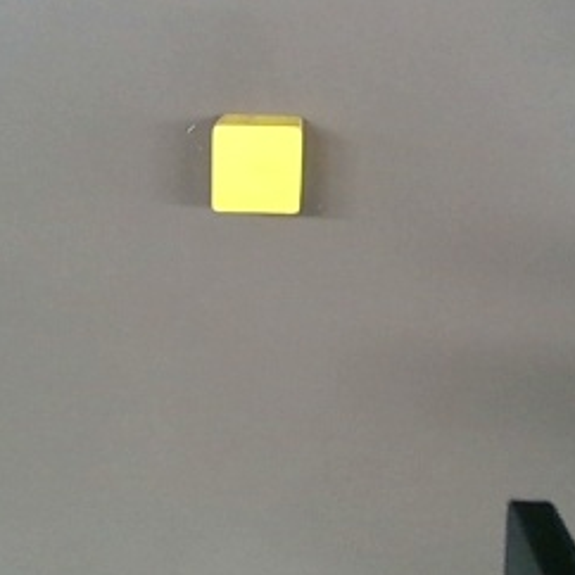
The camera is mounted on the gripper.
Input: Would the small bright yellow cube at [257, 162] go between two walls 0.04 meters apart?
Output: No.
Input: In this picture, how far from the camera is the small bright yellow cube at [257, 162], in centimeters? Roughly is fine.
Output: 51
